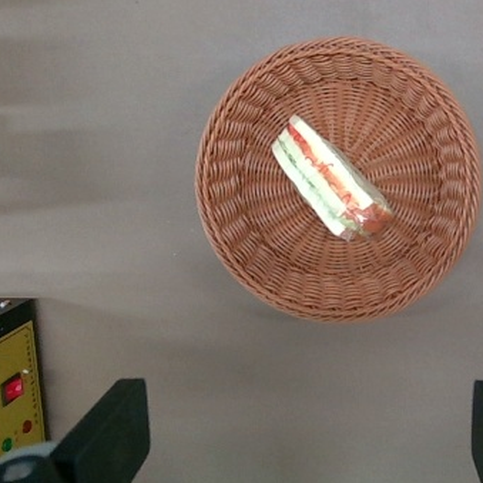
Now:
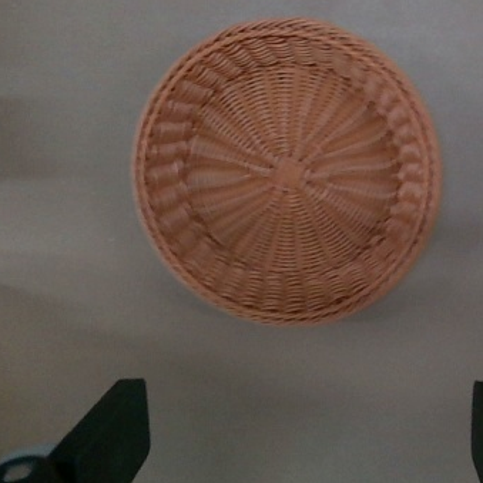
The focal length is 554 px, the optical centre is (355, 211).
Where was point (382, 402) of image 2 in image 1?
[436, 391]
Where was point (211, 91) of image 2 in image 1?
[262, 110]
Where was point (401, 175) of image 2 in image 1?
[442, 175]
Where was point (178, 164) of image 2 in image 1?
[235, 179]
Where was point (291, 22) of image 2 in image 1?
[335, 41]
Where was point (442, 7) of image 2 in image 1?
[469, 18]
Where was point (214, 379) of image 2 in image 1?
[276, 380]
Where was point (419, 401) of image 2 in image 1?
[471, 387]
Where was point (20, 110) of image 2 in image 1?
[85, 140]
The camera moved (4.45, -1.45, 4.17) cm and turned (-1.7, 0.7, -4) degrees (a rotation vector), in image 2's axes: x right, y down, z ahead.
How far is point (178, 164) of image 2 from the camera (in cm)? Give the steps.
In image 1: (235, 179)
Lens distortion: small
Corrected for the turn = (235, 179) rotated by (1.7, -0.7, 4) degrees = (231, 154)
Shift in x = 231 − 178 = 53 px
Pixels from centre = 231 − 355 = -124 px
Depth = (focal length × move right − pixels from centre × move ahead) ÷ shift = (554 × 4.45 − (-124) × 4.17) ÷ 53 = (2465.3 − (-517.08)) ÷ 53 = 2982.38 ÷ 53 = 56.3 cm
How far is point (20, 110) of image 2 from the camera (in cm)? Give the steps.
In image 1: (85, 140)
Lens distortion: small
Corrected for the turn = (85, 140) rotated by (1.7, -0.7, 4) degrees = (82, 104)
Shift in x = 82 − 20 = 62 px
Pixels from centre = 82 − 355 = -273 px
Depth = (focal length × move right − pixels from centre × move ahead) ÷ shift = (554 × 4.45 − (-273) × 4.17) ÷ 62 = (2465.3 − (-1138.41)) ÷ 62 = 3603.71 ÷ 62 = 58.1 cm
